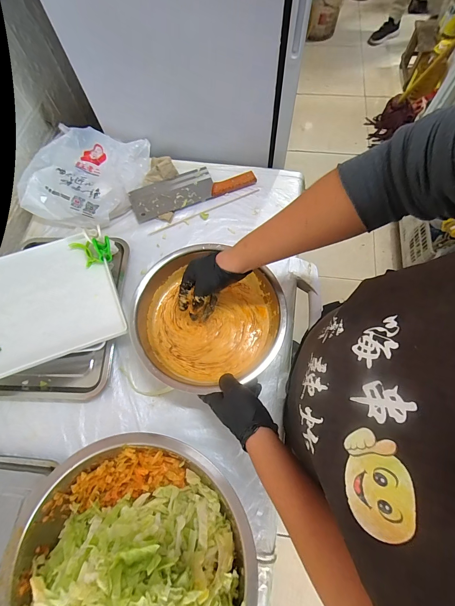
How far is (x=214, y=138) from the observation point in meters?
0.80

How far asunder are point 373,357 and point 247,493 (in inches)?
15.25

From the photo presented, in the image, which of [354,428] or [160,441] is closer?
[354,428]

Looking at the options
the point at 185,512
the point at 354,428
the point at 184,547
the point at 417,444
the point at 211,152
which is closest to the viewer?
the point at 417,444

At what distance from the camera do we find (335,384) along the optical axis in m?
0.28

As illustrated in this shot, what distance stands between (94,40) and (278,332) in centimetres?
74.7

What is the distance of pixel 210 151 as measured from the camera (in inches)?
32.74

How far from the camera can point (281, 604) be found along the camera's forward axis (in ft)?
4.23

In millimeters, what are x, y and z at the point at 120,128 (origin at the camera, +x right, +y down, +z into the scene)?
(-291, -474, 795)

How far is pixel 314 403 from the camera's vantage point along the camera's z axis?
287 millimetres

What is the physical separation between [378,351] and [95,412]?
1.739 feet

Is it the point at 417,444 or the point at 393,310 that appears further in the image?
the point at 393,310

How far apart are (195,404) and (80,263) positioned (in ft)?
1.25

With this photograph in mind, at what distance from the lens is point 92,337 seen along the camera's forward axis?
1.859 ft

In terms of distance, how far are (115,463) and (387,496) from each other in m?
0.43

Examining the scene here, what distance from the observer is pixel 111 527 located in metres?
0.41

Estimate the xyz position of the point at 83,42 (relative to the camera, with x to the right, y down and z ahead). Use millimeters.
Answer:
(-317, -575, 646)

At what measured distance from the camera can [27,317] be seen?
590mm

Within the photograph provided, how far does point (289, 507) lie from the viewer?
33.1 cm

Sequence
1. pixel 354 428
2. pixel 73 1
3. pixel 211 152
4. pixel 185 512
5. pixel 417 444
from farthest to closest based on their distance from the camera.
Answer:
pixel 211 152, pixel 73 1, pixel 185 512, pixel 354 428, pixel 417 444

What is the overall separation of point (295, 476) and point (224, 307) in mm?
329

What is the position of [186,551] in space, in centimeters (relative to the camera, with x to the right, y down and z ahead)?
(-5.7, 34.6, 40.8)

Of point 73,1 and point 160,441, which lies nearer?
point 160,441
